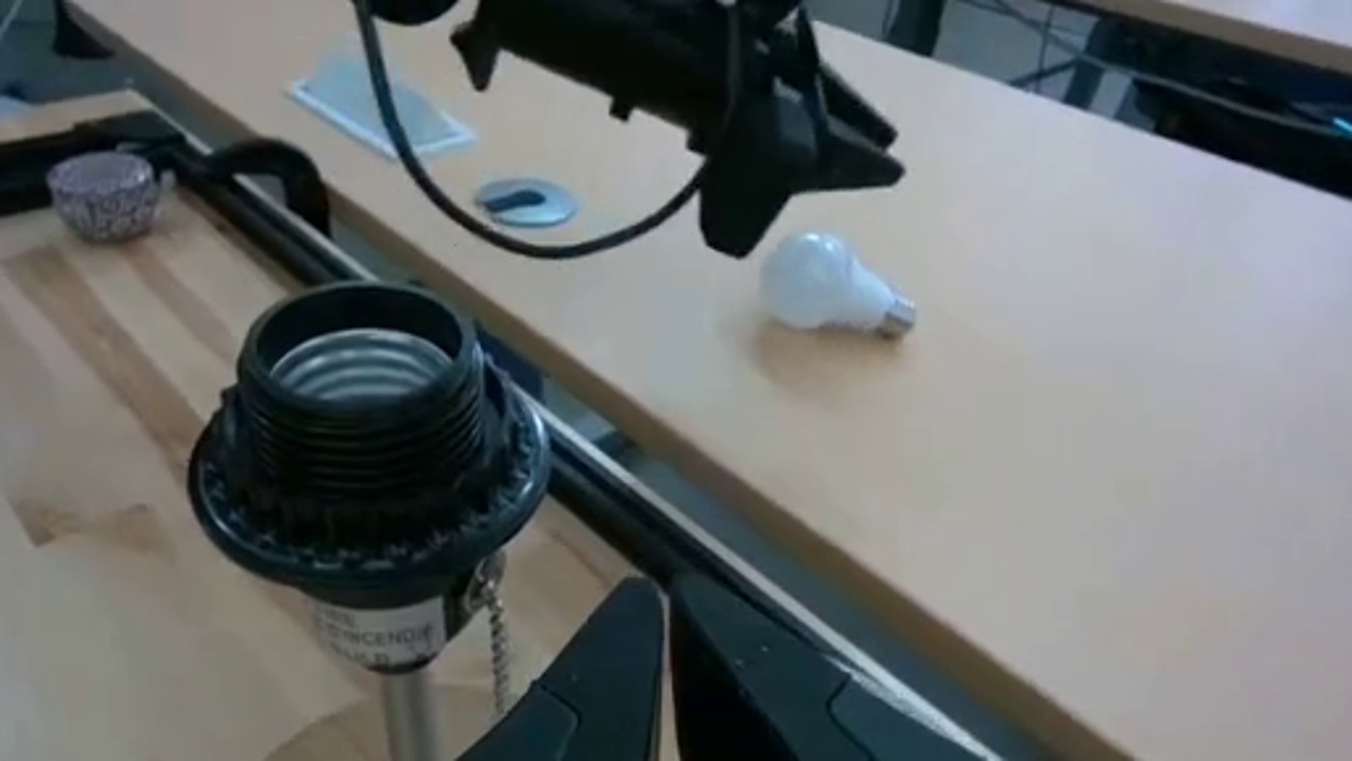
how wide would u say the lightbulb at (823, 289) is
Report lengths in meters. -> 0.048 m
The lightbulb at (823, 289) — how long is it? Report lengths in meters. -> 0.078 m
How far from the camera would you say the lightbulb at (823, 289) is? Report lengths in meters. -> 0.502 m
